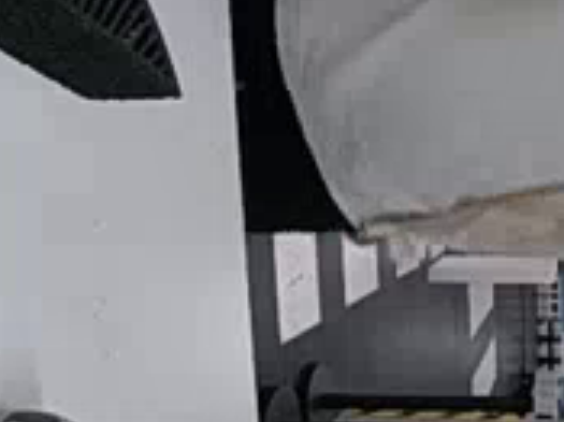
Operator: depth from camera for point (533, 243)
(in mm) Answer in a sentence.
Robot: Relative to the camera, point (533, 243) sits at a depth of 827 millimetres.
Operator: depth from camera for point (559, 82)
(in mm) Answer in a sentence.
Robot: Relative to the camera, point (559, 82) sits at a depth of 708 millimetres.
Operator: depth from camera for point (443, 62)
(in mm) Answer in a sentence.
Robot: Relative to the camera, point (443, 62) sits at a depth of 747 millimetres.
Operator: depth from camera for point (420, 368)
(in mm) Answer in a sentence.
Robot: Relative to the camera, point (420, 368) sits at a depth of 4604 millimetres.
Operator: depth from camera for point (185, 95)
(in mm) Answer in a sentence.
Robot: Relative to the camera, point (185, 95) sits at a depth of 619 millimetres.
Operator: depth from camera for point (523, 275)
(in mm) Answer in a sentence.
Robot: Relative to the camera, point (523, 275) sits at a depth of 4878 millimetres.
